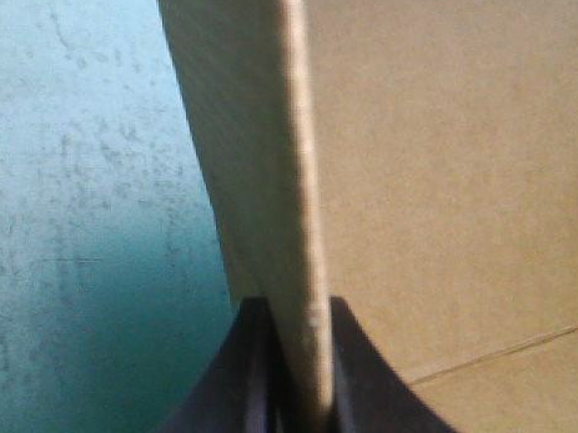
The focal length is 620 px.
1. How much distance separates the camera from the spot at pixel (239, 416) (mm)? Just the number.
79
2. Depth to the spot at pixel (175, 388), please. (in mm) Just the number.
304
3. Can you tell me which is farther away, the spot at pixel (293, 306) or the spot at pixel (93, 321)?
spot at pixel (93, 321)
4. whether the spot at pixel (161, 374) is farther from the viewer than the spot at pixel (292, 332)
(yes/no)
Yes.
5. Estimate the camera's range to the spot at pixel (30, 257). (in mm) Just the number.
292
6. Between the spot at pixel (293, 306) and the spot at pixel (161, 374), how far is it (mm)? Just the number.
228
